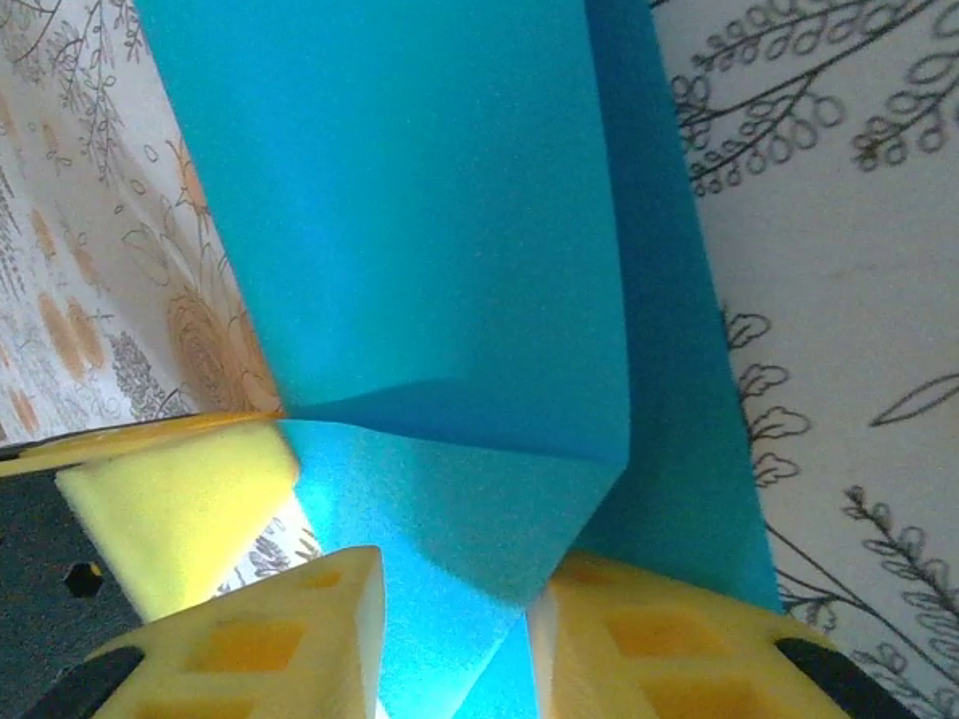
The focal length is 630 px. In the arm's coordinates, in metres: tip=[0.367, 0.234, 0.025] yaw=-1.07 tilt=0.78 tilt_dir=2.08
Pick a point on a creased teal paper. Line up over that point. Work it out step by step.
Creased teal paper: at (387, 110)
Going straight down, the gripper lands at: (488, 548)
Error right in the image ≈ -0.019 m
Error up in the image ≈ 0.063 m
Image right, in the arm's axes = (cos(yaw), sin(yaw)) = (cos(-1.07), sin(-1.07)) = (0.480, -0.877)
Image up, in the arm's axes = (-sin(yaw), cos(yaw)) = (0.877, 0.480)
Move = error right * image right + error up * image up = -0.019 * (0.480, -0.877) + 0.063 * (0.877, 0.480) = (0.046, 0.047) m
New position = tip + move = (0.367, 0.234) + (0.046, 0.047) = (0.413, 0.281) m
Distance to move = sqrt(0.046^2 + 0.047^2) = 0.066 m
Already lined up (within 0.02 m)? 0.066 >= 0.02, so no
